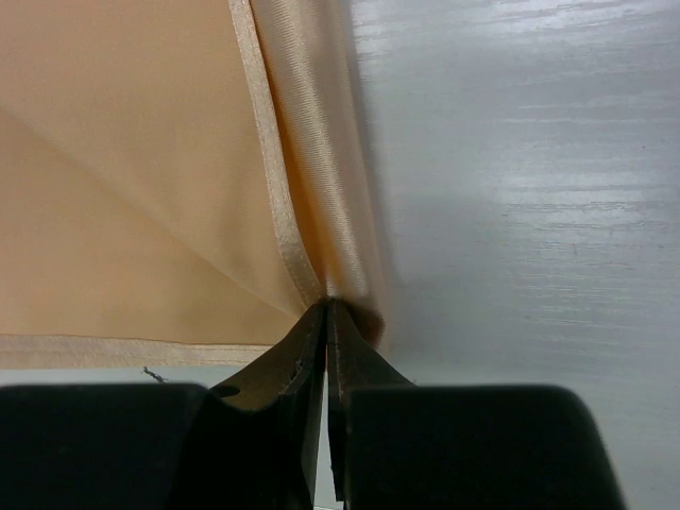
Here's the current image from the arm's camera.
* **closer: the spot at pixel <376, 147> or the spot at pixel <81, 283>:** spot at pixel <376, 147>
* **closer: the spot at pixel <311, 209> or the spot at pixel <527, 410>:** spot at pixel <527, 410>
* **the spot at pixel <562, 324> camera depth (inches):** 5.4
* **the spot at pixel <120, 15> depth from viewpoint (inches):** 5.0
